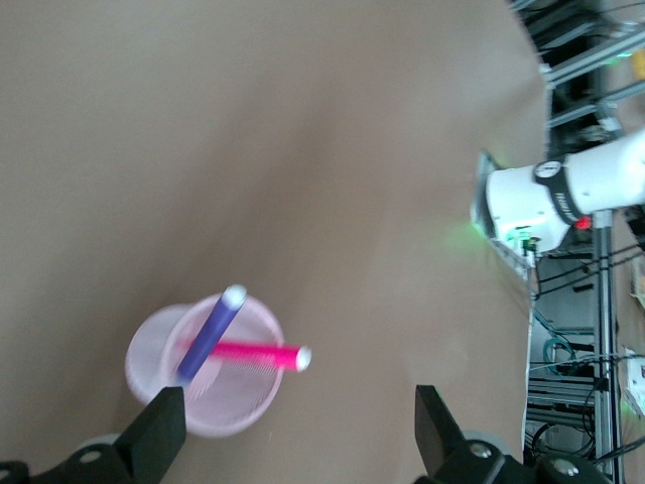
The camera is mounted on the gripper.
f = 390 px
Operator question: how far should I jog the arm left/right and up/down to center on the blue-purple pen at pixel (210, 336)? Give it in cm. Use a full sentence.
The gripper is lined up with the blue-purple pen at pixel (210, 336) once it moves 6.0 cm left and 0.2 cm up.

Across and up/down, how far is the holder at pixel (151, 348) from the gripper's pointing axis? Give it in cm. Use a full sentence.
The alignment correction needed for the holder at pixel (151, 348) in the gripper's frame is 12.7 cm left and 3.0 cm down.

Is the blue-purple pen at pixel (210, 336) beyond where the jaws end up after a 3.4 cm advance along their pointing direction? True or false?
true

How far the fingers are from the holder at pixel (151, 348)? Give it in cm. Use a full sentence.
The holder at pixel (151, 348) lies roughly 19.0 cm from the fingertips.

